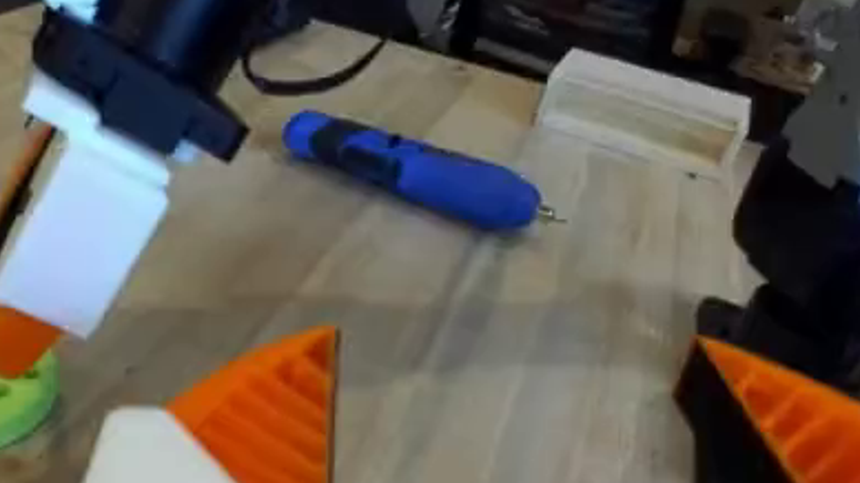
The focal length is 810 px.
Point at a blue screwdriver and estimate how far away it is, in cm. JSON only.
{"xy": [473, 191], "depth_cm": 58.3}
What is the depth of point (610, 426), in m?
0.445
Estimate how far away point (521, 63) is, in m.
1.794
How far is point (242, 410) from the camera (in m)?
0.138
